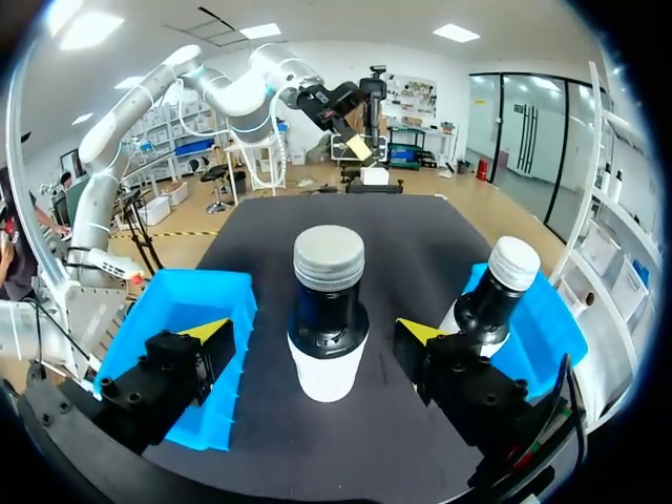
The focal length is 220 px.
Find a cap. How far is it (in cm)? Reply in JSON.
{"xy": [328, 251], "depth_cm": 11.5}
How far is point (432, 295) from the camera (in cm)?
33.7
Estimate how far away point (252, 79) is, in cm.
35.6
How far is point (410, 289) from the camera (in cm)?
35.2
